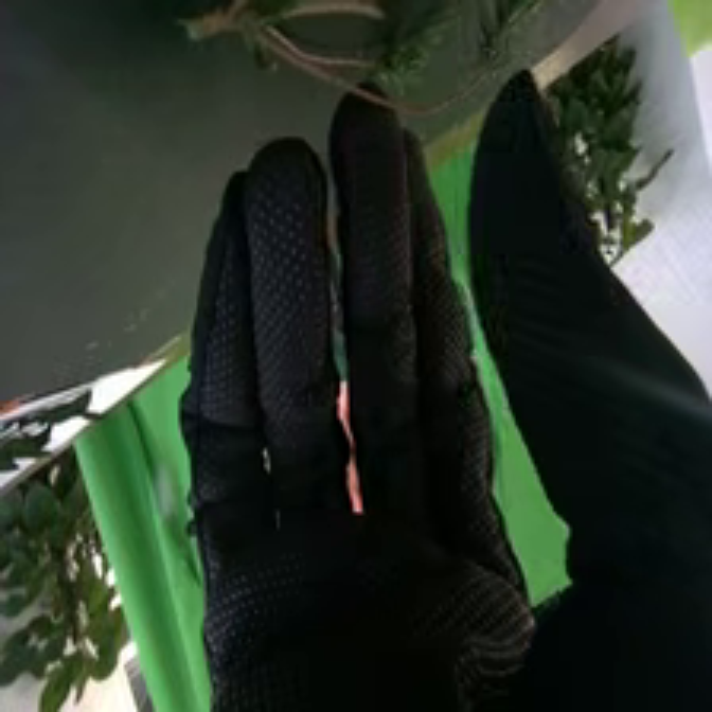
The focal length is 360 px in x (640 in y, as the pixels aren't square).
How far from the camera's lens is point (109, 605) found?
272.4cm

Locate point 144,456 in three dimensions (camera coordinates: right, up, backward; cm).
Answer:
(-89.2, -24.0, -148.2)

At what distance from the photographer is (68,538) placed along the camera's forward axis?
2.69 meters

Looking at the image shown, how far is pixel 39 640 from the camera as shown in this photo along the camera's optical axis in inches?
104.18

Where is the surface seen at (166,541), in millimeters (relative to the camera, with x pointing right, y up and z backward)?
(-794, -437, -1472)

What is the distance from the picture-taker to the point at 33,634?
2.64 meters

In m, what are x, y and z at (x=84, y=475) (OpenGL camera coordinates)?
(-1.080, -0.269, -1.397)

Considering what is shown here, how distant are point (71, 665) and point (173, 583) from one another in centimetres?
200.3

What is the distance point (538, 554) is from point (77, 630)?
318.8cm

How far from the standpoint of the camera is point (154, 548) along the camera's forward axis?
1478 millimetres

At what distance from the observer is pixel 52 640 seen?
2.66 metres

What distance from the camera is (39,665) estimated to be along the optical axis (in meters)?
2.65

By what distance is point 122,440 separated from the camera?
1450 millimetres

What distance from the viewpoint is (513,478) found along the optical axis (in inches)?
57.47
